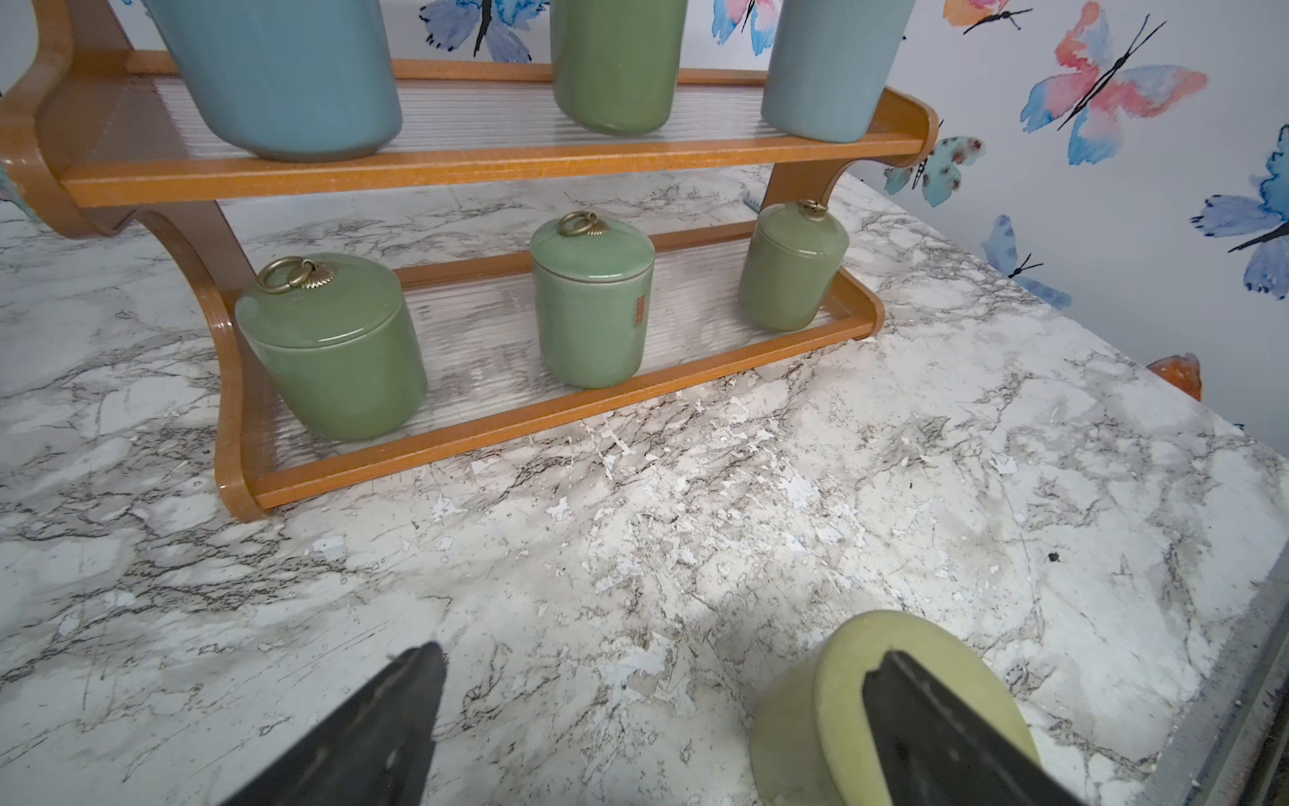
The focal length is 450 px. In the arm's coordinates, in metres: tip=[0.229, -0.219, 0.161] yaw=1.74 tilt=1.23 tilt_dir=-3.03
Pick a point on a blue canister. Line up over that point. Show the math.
Blue canister: pixel (284, 65)
Going straight down, the gripper lands at: (598, 774)
Error right in the picture ~ -0.142 m
Error up in the picture ~ 0.172 m
Picture right, in the arm's axes = (cos(yaw), sin(yaw)) = (cos(1.74), sin(1.74)) = (-0.168, 0.986)
Picture up, in the arm's axes = (-sin(yaw), cos(yaw)) = (-0.986, -0.168)
Move = error right * picture right + error up * picture up = -0.142 * (-0.168, 0.986) + 0.172 * (-0.986, -0.168) = (-0.146, -0.169) m
New position = tip + move = (0.229, -0.219) + (-0.146, -0.169) = (0.083, -0.388) m
Length of the move = sqrt((-0.146)**2 + (-0.169)**2) = 0.223 m
Lined up before moving (within 0.02 m)? 0.223 >= 0.02, so no
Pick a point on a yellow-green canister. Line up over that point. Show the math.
Yellow-green canister: pixel (593, 256)
Going straight down, the gripper lands at: (598, 774)
Error right in the picture ~ -0.027 m
Error up in the picture ~ 0.221 m
Picture right, in the arm's axes = (cos(yaw), sin(yaw)) = (cos(1.74), sin(1.74)) = (-0.168, 0.986)
Picture up, in the arm's axes = (-sin(yaw), cos(yaw)) = (-0.986, -0.168)
Move = error right * picture right + error up * picture up = -0.027 * (-0.168, 0.986) + 0.221 * (-0.986, -0.168) = (-0.213, -0.064) m
New position = tip + move = (0.229, -0.219) + (-0.213, -0.064) = (0.016, -0.283) m
Length of the move = sqrt((-0.213)**2 + (-0.064)**2) = 0.222 m
Lined up before moving (within 0.02 m)? 0.222 >= 0.02, so no
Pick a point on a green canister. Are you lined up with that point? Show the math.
Green canister: pixel (324, 320)
Going straight down, the gripper lands at: (598, 774)
Error right in the picture ~ -0.153 m
Error up in the picture ~ 0.155 m
Picture right, in the arm's axes = (cos(yaw), sin(yaw)) = (cos(1.74), sin(1.74)) = (-0.168, 0.986)
Picture up, in the arm's axes = (-sin(yaw), cos(yaw)) = (-0.986, -0.168)
Move = error right * picture right + error up * picture up = -0.153 * (-0.168, 0.986) + 0.155 * (-0.986, -0.168) = (-0.127, -0.177) m
New position = tip + move = (0.229, -0.219) + (-0.127, -0.177) = (0.102, -0.396) m
Length of the move = sqrt((-0.127)**2 + (-0.177)**2) = 0.218 m
Lined up (within 0.02 m)? 0.218 >= 0.02, so no
